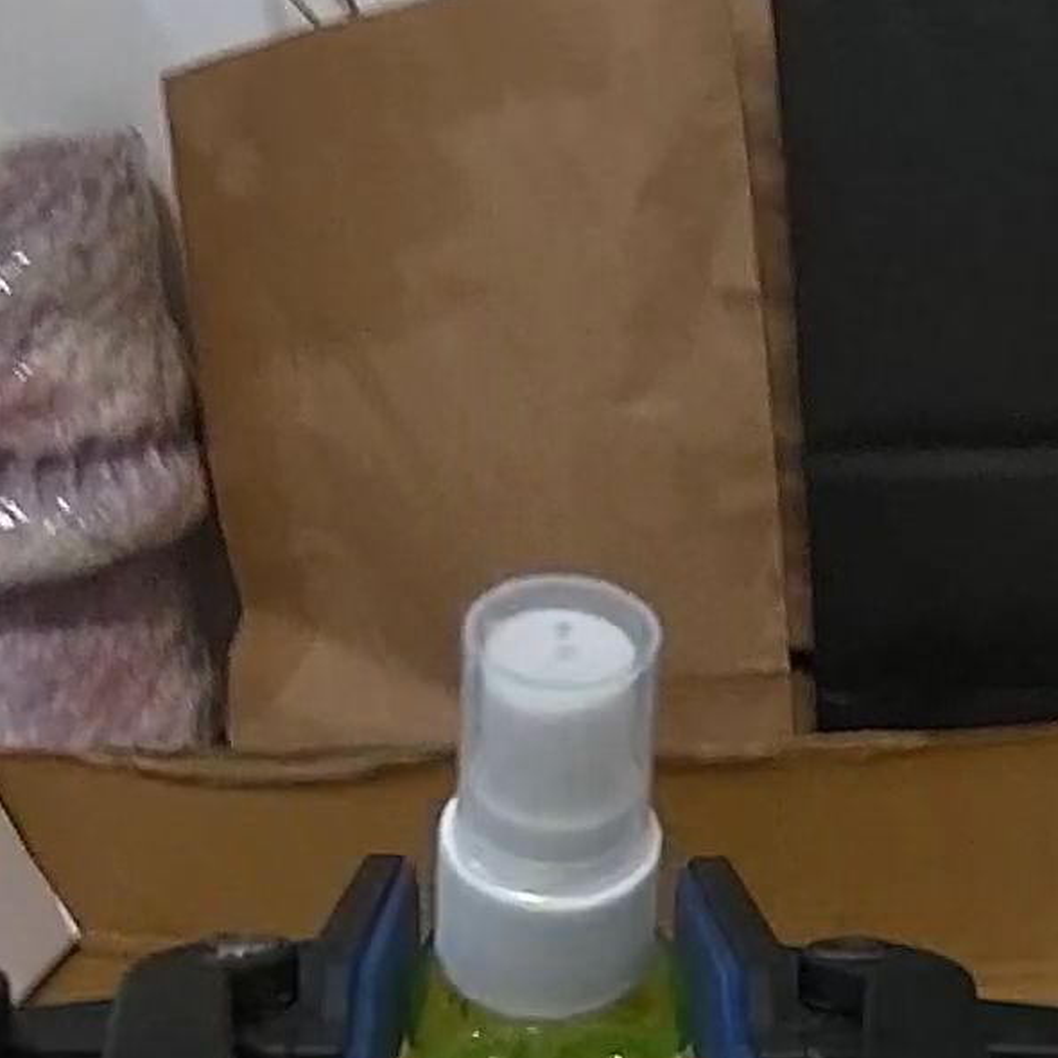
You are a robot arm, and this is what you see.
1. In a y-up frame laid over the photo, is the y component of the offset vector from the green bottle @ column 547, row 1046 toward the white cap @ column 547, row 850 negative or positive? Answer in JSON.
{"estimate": "positive"}
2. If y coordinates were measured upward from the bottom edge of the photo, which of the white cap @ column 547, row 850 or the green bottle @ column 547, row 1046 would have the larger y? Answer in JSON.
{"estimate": "the white cap"}
